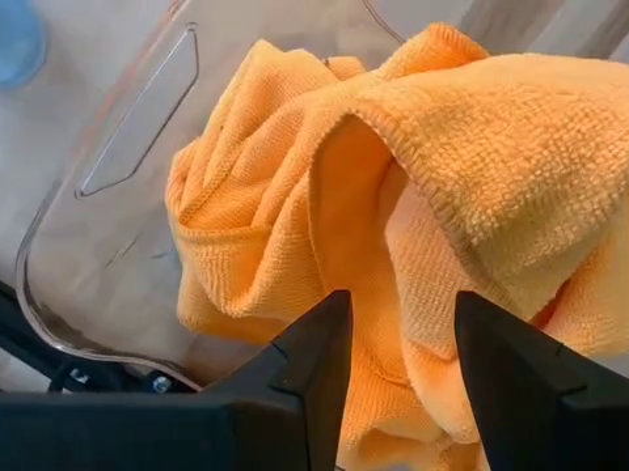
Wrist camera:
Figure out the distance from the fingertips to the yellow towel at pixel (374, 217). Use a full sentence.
Distance from the claw tips to the yellow towel at pixel (374, 217) is estimated at 6 cm.

